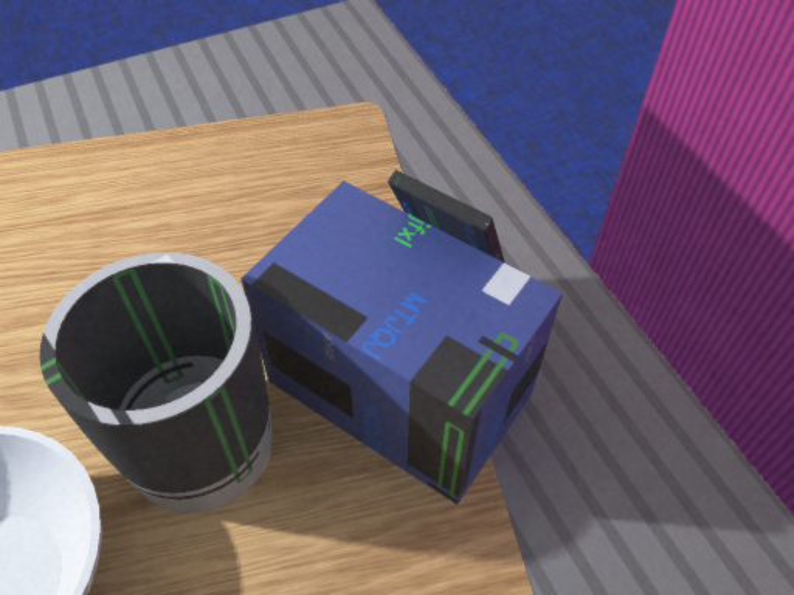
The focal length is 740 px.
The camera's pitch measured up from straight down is 37 deg.
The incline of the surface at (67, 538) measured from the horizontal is 39 deg.
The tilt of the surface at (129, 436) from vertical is 0 deg.
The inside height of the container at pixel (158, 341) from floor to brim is 3.0 inches.
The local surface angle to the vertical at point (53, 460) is 19 deg.
